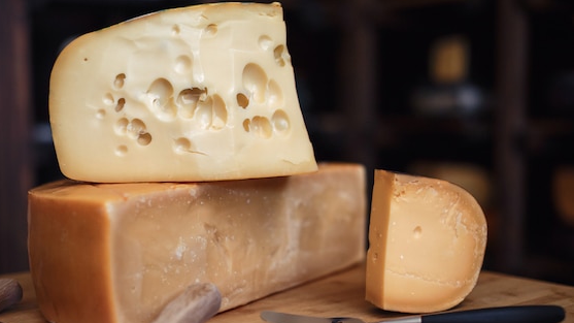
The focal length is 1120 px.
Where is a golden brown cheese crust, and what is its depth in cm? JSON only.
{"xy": [187, 241], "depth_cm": 86.5}
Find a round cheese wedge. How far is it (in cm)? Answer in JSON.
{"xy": [423, 244], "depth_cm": 86.3}
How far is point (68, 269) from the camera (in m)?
0.823
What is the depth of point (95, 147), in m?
0.883
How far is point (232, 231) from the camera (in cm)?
91.2
